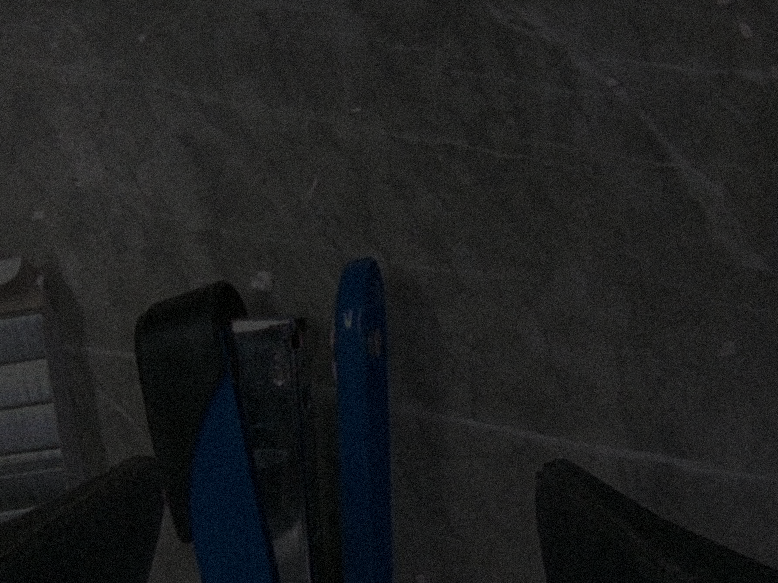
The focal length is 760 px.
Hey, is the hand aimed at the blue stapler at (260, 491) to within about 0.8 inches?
no
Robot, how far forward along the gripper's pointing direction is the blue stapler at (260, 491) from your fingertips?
0.9 inches
